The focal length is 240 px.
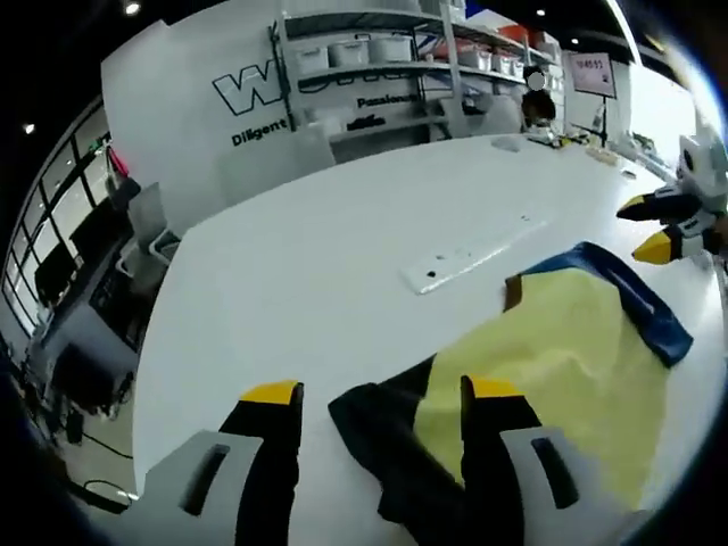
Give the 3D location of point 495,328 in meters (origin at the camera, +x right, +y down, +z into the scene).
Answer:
(0.113, 0.049, 0.193)

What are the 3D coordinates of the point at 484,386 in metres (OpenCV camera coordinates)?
(0.051, 0.051, 0.092)

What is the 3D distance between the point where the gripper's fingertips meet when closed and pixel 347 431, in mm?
73

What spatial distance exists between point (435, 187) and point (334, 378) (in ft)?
1.43

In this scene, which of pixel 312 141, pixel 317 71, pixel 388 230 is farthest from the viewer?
pixel 317 71

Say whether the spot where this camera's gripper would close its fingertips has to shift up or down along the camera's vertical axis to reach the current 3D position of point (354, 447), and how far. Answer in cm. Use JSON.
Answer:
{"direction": "down", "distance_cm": 7.5}

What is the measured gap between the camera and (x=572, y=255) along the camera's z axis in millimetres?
223

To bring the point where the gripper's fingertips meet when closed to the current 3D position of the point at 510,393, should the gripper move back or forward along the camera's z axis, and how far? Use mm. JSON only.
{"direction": "back", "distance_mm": 41}

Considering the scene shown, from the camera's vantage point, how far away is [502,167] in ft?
1.82

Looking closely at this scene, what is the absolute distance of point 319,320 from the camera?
0.883 feet

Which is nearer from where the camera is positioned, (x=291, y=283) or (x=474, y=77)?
(x=291, y=283)

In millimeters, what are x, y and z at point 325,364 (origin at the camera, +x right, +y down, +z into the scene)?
(-43, 90, 224)

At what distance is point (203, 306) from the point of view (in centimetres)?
32.1

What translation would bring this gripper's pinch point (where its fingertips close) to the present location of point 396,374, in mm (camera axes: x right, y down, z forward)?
(27, 42, 81)

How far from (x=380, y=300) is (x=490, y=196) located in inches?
13.28

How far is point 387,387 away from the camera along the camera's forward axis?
0.18 m

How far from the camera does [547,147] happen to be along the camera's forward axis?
758 mm

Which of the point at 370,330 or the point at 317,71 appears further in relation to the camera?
the point at 317,71

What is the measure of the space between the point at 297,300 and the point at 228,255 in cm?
24.0

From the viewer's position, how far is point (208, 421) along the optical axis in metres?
0.18

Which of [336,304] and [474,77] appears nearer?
[336,304]

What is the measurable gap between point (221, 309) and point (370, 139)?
93.37 inches

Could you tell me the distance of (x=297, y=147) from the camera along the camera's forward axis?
790 millimetres

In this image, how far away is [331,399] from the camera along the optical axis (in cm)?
19.5

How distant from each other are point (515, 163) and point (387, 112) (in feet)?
7.23

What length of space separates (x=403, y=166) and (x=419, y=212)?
0.932 feet

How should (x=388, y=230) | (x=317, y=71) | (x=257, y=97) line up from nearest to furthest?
(x=388, y=230) → (x=317, y=71) → (x=257, y=97)
